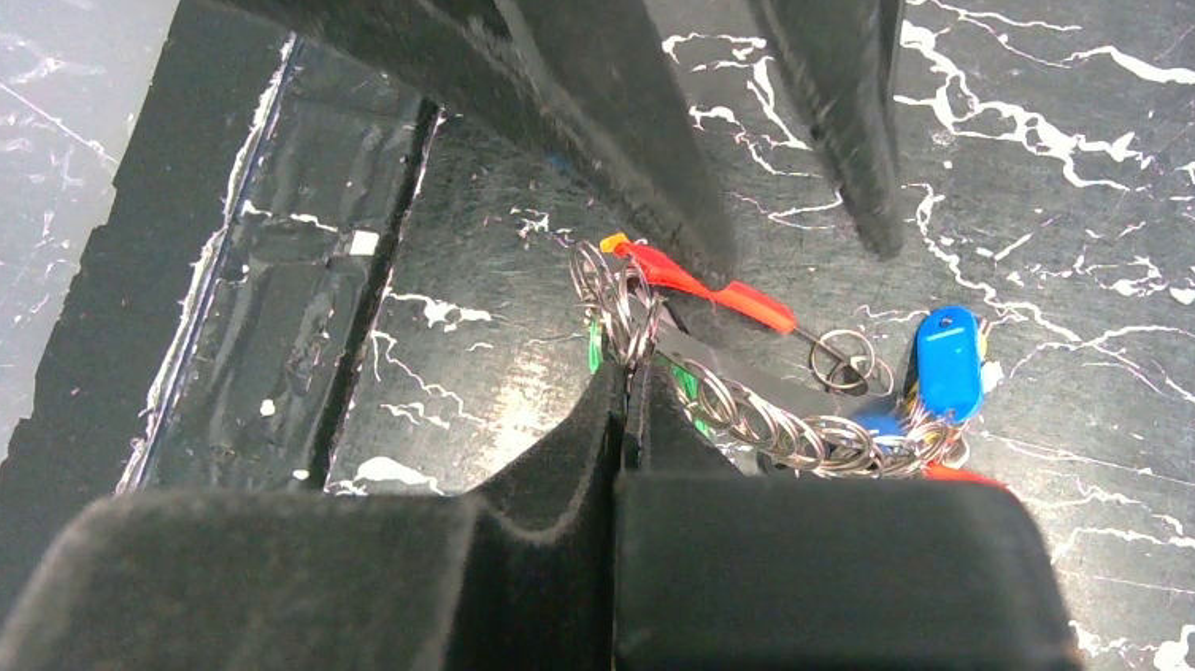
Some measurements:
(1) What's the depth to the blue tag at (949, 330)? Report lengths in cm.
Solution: 25.3 cm
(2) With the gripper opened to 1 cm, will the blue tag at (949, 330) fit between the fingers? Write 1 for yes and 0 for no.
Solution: 0
